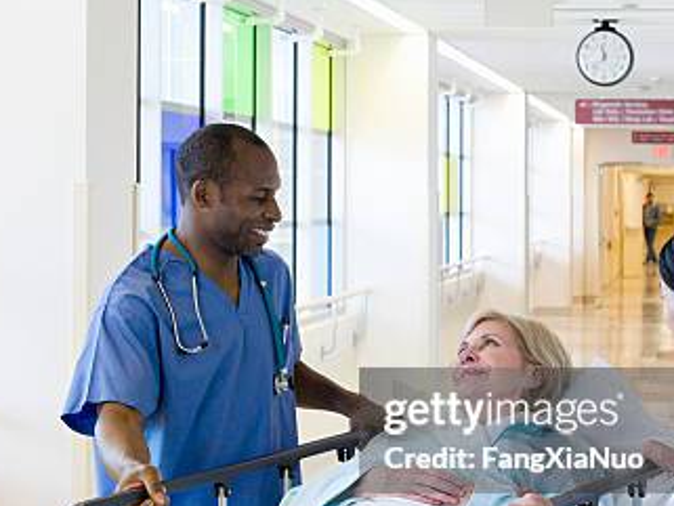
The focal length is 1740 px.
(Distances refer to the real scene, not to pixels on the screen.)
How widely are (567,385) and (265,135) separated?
7264 mm

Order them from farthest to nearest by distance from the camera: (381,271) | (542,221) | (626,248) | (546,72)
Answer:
(626,248), (542,221), (546,72), (381,271)

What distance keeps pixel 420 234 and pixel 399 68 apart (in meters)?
1.23

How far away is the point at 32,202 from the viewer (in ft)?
17.5

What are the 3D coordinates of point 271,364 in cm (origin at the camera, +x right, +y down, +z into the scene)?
(-15, 25, 396)

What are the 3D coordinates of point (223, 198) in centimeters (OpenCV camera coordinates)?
(-24, -11, 365)

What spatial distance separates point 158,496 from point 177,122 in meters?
6.12

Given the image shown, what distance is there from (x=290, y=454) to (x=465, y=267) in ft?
51.1

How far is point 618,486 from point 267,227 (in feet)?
3.03

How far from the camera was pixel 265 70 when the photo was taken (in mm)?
11197

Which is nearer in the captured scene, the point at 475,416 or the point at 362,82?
the point at 475,416

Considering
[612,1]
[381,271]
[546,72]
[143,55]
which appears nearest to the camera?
[143,55]

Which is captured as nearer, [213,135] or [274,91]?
[213,135]

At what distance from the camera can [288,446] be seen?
412 cm

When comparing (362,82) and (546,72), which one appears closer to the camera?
(362,82)

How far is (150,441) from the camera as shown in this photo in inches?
148

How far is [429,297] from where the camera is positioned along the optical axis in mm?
12957

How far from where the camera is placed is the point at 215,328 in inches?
149

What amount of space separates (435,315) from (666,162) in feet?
56.5

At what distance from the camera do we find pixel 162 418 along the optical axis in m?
3.75

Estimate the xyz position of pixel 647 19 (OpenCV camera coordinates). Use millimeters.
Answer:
(2101, -1578, 11984)

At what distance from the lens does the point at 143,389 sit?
3623 mm

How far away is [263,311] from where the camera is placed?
3.97 m
